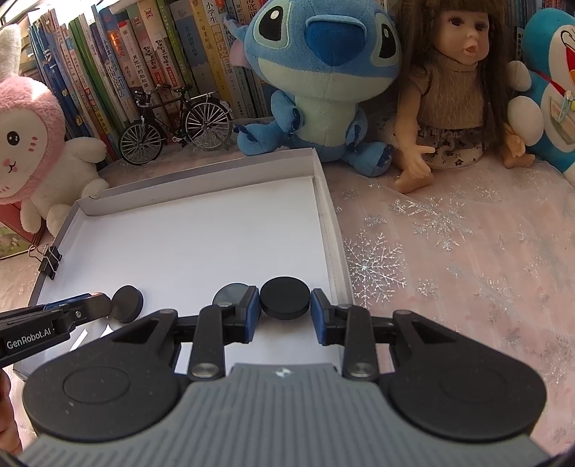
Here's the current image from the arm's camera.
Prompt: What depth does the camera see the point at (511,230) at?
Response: approx. 18.4 cm

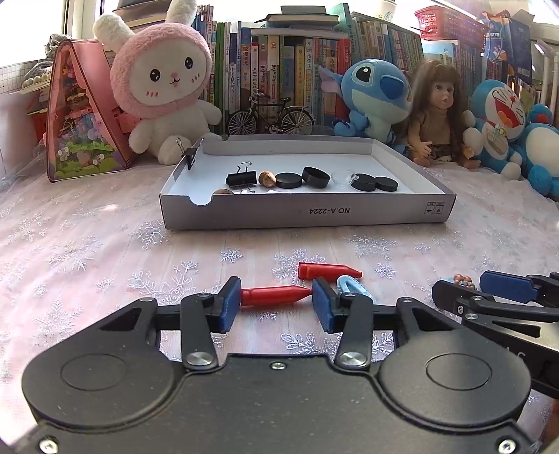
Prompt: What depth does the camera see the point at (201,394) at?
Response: approx. 4.6 cm

